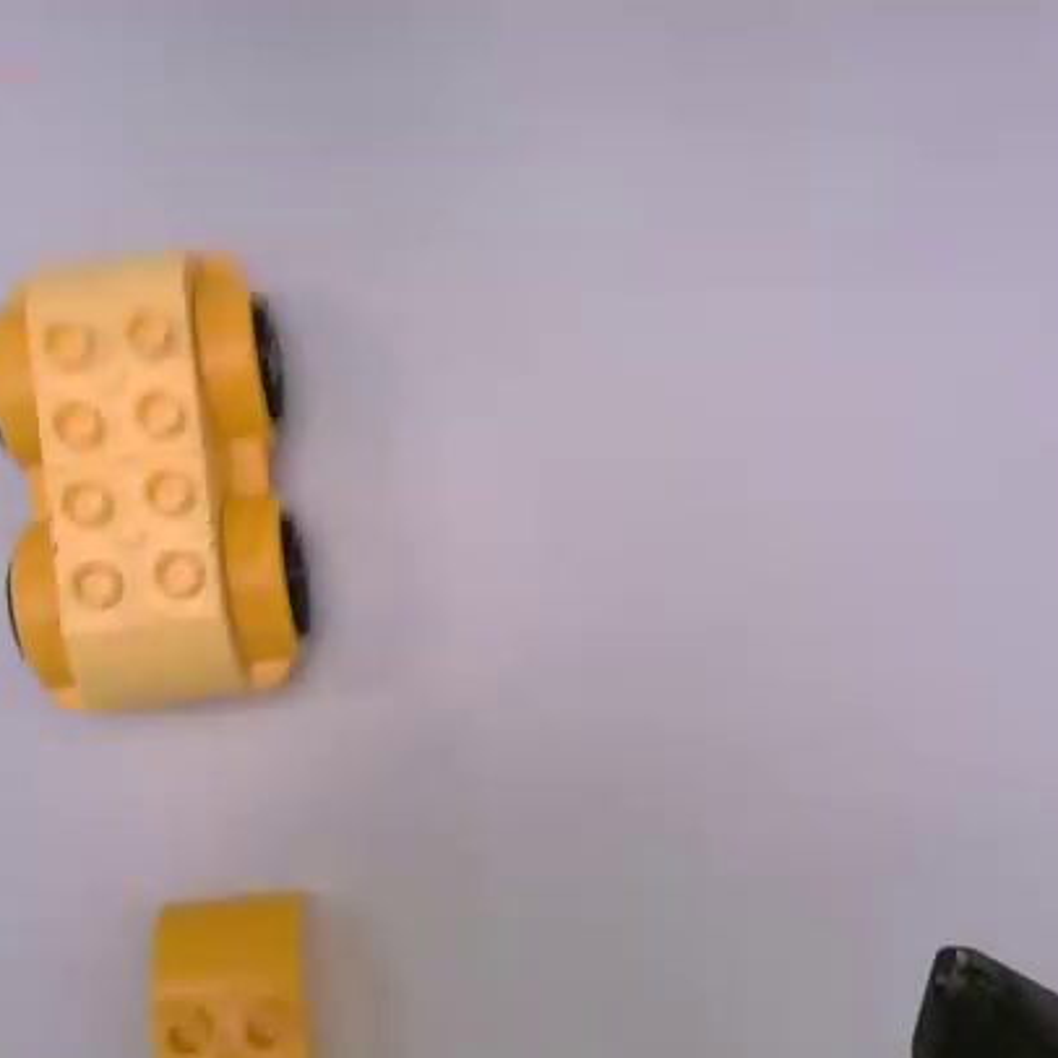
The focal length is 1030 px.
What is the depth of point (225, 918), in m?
0.22
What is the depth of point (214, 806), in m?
0.23
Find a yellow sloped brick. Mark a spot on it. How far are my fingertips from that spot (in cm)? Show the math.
Where the fingertips would meet: at (425, 1012), depth ≈ 9.5 cm
Yellow sloped brick: at (238, 1043), depth ≈ 20.8 cm
Forward = object depth - fingertip depth = 20.8 - 9.5 = 11.3 cm
Right of the fingertips ≈ -3.7 cm
Down from the fingertips ≈ 4.8 cm
Distance = √(forward² + right² + down²) = √(11.3² + (-3.7)² + 4.8²) = 12.8 cm
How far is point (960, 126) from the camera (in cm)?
25.2
